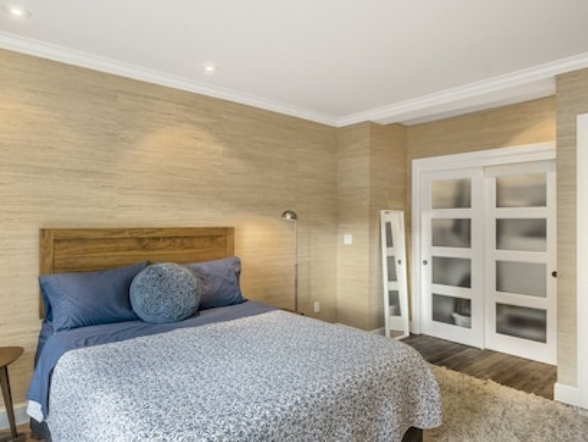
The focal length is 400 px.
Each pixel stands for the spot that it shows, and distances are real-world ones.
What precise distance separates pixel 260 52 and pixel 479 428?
120 inches

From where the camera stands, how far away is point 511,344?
3987mm

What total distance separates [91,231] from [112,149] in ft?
2.18

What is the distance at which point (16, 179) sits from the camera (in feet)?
9.36

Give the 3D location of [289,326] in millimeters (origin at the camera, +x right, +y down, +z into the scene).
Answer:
(-18, 709, 2689)

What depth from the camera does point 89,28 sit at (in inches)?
104

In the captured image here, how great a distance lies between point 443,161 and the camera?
4.53 m

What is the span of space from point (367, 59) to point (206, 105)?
1550 millimetres

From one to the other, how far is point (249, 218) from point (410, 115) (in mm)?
2047

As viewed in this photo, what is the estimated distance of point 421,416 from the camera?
2148mm

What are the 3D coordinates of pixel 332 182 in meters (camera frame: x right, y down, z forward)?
(0.49, -0.47, 4.76)

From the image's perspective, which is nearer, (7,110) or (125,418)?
(125,418)

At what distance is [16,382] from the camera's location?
287 cm

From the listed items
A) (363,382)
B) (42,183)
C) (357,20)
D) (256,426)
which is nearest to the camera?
(256,426)

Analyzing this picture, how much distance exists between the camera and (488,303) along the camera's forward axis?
416cm

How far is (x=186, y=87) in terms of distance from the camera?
141 inches

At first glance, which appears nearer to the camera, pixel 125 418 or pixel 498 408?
pixel 125 418

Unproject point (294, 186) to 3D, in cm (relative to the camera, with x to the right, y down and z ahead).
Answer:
(2, -38, 437)

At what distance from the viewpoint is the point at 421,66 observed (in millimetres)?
3128

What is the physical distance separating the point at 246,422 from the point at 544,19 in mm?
2739

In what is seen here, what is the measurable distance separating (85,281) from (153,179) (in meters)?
1.00

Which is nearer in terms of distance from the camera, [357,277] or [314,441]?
[314,441]

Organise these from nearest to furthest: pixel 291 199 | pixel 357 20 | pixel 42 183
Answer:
pixel 357 20
pixel 42 183
pixel 291 199
